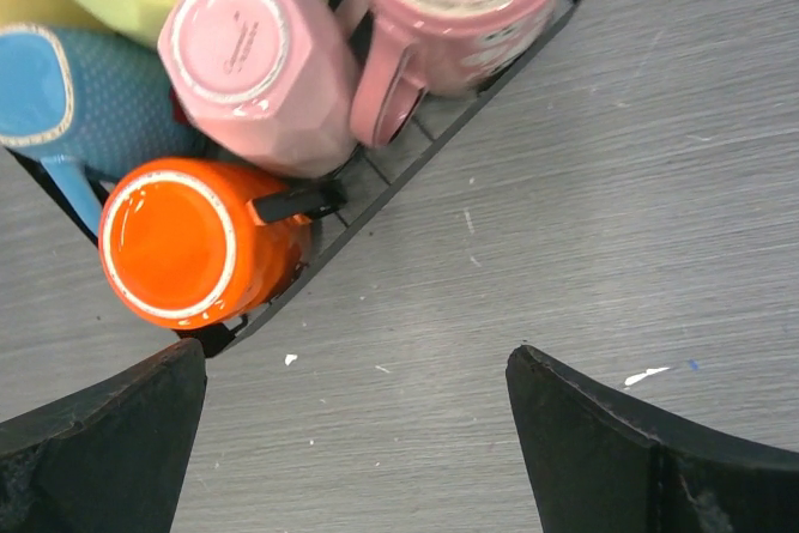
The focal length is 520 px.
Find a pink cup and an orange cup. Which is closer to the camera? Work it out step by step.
Pink cup: at (256, 56), depth ~ 19.8 cm
Orange cup: at (204, 222), depth ~ 24.0 cm
Compare the depths: 19.8 < 24.0
Closer: pink cup
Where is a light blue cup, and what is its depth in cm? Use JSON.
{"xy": [70, 86], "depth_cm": 22.1}
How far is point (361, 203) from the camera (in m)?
0.337
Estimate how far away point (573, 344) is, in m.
0.333
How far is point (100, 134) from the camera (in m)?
0.240
